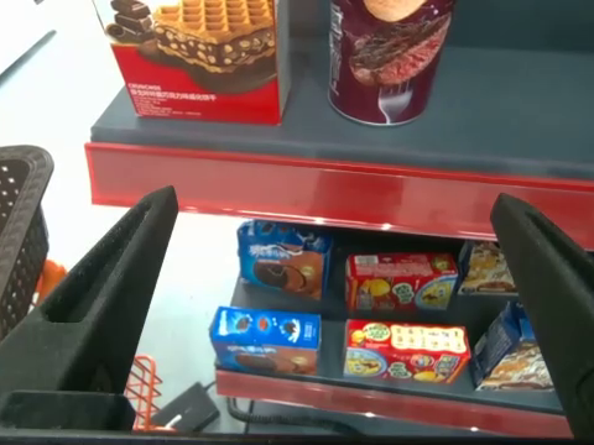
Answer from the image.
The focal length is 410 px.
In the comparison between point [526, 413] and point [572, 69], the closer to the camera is point [572, 69].
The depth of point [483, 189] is 22.1 cm.
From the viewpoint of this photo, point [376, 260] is 54.0 cm away.
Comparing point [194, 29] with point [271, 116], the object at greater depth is point [271, 116].
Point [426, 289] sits 53.9 cm from the camera.
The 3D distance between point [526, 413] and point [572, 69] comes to 40.8 cm.
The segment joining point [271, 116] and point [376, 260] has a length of 34.1 cm.
